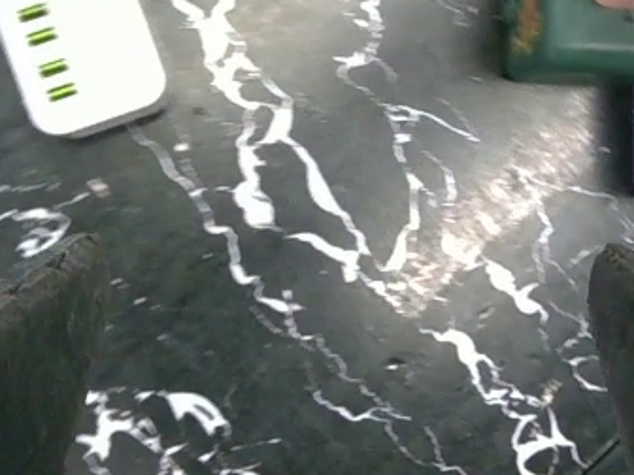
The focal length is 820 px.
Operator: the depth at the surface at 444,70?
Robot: 13.6 inches
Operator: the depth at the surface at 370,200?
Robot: 13.7 inches
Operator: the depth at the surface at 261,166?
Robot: 13.5 inches
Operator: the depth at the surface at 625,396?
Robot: 5.2 inches
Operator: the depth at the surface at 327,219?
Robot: 13.6 inches
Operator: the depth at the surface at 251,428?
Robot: 13.9 inches
